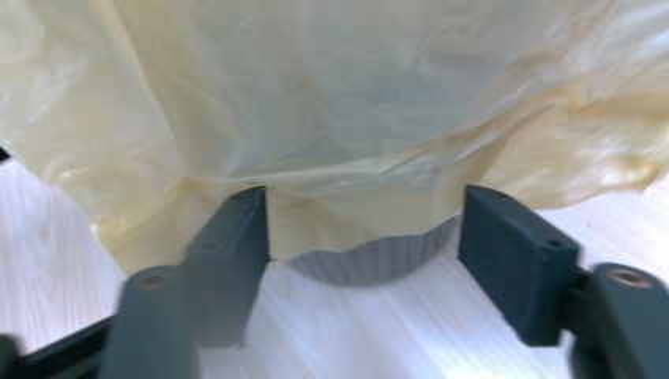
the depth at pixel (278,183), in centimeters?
10.5 centimeters, roughly.

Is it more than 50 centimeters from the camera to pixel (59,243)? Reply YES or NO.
NO

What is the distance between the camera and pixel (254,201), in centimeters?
Looks like 9.3 centimeters.

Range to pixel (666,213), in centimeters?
Around 23.6 centimeters.

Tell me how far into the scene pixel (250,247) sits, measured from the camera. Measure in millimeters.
Maybe 85 millimeters.

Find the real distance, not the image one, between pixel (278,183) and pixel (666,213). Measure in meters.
Estimated: 0.280 meters.

